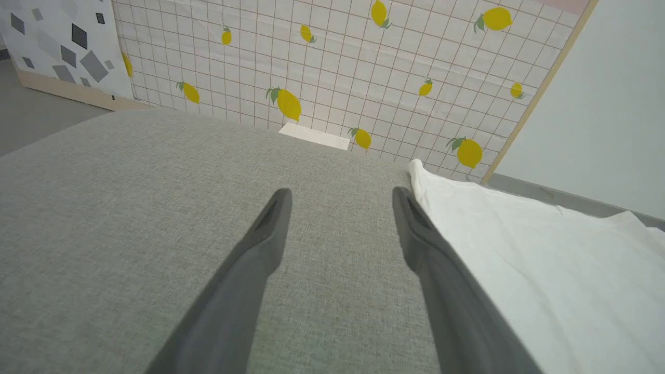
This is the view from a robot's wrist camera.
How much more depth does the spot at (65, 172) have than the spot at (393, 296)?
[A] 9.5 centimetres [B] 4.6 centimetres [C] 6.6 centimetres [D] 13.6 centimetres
B
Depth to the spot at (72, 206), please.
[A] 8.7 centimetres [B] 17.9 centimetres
B
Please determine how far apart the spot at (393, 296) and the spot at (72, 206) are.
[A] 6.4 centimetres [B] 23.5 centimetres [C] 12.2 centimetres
B
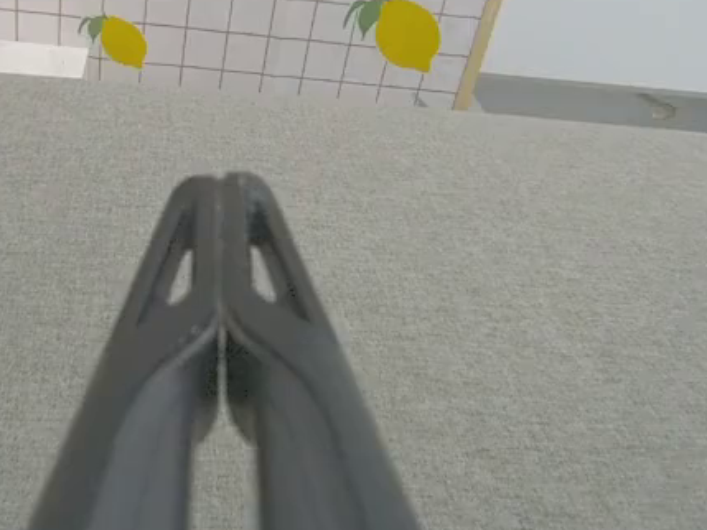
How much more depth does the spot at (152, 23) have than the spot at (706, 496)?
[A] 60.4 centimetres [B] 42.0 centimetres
A
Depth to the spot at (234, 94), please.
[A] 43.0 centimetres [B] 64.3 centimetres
A
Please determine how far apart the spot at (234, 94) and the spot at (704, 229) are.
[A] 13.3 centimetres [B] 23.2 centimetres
B
